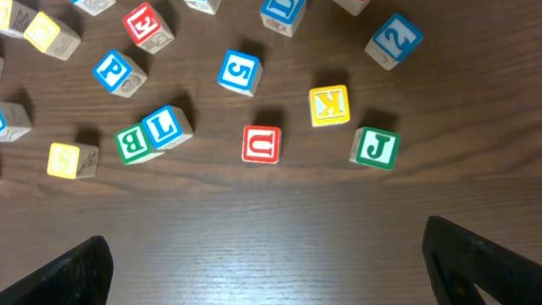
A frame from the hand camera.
What distance is the yellow cube at (329,104) from the camera at, in inches? Digits only.
Answer:
9.9
Wider than 1.6 inches? I mean the yellow cube at (329,104).
Answer:
No.
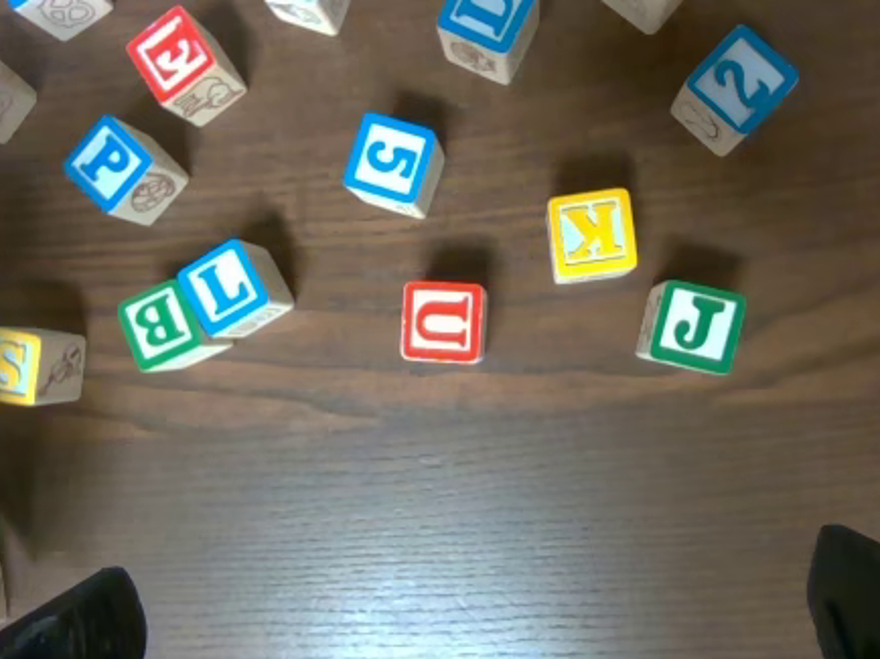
What distance is the yellow cube at (591,215) from the camera at, in inches? Digits only.
Answer:
9.6
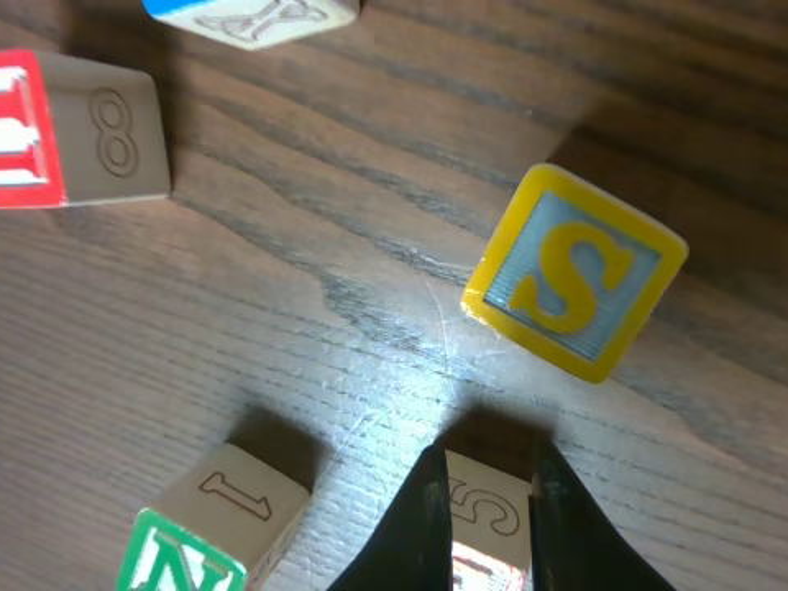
What distance is the cube at (583,260) from the camera at, in inches? Digits only.
Answer:
3.6
